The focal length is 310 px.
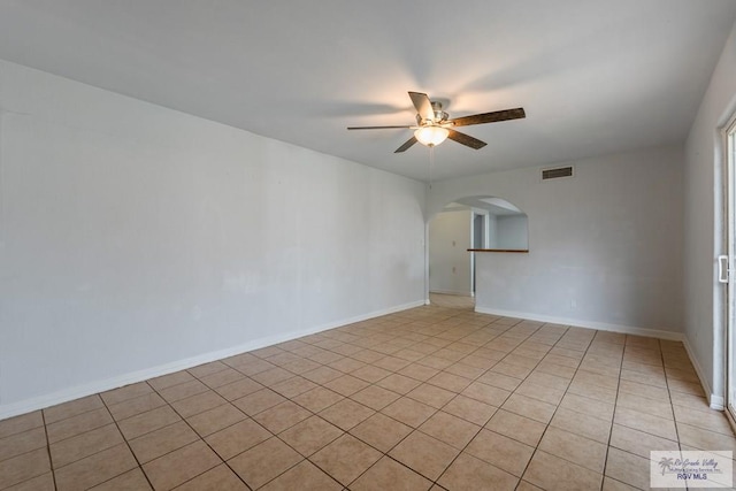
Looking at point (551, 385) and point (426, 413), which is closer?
point (426, 413)

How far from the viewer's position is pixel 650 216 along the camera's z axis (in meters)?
4.17

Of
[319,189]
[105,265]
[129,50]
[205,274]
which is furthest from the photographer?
[319,189]

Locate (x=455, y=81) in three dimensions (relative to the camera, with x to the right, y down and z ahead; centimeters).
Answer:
(69, -129, 246)

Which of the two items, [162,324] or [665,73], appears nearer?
[665,73]

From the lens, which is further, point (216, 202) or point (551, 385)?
point (216, 202)

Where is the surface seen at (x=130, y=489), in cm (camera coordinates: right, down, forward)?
(-121, 124, 160)

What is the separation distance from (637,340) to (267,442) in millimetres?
4538

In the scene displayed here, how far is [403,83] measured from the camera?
2496 millimetres

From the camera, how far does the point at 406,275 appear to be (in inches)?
239

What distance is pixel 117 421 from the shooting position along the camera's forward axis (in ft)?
7.30

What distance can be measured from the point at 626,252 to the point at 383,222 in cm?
354

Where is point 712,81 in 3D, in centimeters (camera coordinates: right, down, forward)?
(261, -125, 238)

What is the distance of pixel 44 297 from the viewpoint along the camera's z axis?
2402 millimetres

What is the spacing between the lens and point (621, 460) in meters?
1.80

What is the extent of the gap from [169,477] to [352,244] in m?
3.60

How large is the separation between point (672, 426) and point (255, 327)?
3.76m

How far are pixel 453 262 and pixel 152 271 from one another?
652 cm

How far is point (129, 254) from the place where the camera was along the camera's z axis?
2.79 meters

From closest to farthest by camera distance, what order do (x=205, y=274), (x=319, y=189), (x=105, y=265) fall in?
(x=105, y=265) → (x=205, y=274) → (x=319, y=189)

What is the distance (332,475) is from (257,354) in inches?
84.6

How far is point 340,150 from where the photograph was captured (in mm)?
4316

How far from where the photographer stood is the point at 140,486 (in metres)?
1.62
